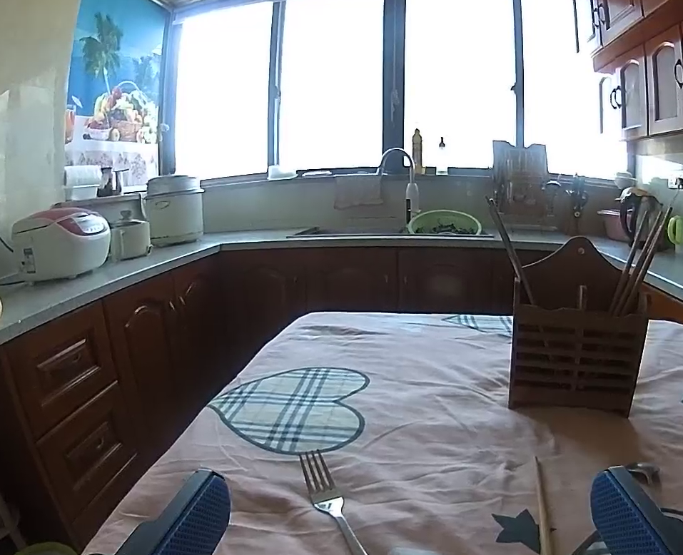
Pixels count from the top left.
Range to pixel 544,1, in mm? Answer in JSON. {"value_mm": 2149}
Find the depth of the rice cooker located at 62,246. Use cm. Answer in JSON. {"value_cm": 117.5}
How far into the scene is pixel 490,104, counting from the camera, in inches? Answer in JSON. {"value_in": 91.6}
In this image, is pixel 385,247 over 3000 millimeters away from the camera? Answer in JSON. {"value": false}
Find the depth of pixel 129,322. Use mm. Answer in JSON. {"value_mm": 1228}
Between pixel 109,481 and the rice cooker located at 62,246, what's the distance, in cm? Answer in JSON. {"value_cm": 69.8}
